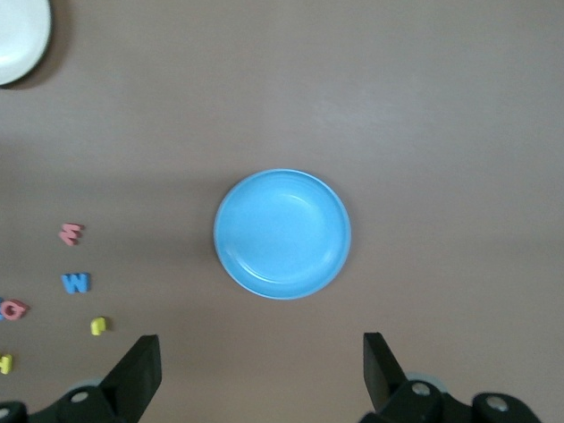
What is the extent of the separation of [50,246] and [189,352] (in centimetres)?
28.0

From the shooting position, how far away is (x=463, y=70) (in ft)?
1.590

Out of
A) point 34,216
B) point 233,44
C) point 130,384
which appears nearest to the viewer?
point 130,384

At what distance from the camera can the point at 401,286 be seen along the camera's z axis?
1.784 feet

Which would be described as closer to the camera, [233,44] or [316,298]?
[233,44]

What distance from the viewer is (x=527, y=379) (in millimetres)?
567

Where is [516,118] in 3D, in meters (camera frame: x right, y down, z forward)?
(0.340, -0.135, 0.494)

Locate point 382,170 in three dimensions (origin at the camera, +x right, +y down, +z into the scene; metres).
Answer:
(0.149, -0.061, 0.513)

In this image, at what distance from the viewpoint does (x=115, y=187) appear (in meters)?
0.528

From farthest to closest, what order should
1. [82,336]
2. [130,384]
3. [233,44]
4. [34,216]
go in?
1. [82,336]
2. [34,216]
3. [233,44]
4. [130,384]

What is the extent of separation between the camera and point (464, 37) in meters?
0.477

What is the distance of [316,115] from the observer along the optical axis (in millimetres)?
502

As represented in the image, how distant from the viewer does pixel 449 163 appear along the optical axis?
50.8cm

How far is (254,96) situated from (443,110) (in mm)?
275

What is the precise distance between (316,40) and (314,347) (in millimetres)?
471

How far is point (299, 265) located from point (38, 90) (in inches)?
18.30

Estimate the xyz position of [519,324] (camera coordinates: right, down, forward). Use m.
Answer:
(0.385, 0.182, 0.550)

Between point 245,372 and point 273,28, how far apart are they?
0.538 metres

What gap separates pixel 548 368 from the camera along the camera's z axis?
0.562m

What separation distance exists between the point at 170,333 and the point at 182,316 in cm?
3.8

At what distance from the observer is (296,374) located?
577 millimetres

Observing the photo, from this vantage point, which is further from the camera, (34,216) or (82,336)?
(82,336)

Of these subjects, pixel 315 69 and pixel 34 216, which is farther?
pixel 34 216
